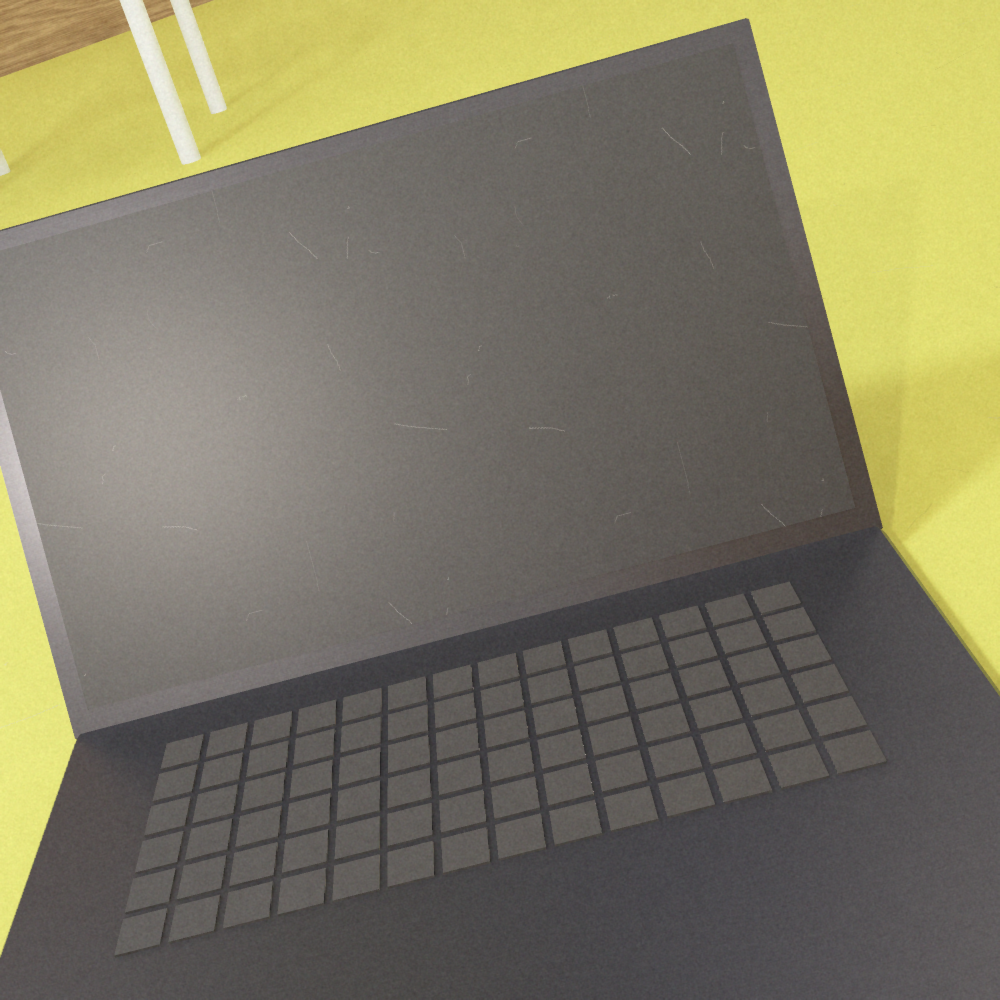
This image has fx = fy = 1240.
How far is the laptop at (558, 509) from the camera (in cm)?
52.8
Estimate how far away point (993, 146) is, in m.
0.929
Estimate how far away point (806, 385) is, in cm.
51.9
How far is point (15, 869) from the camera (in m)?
0.488
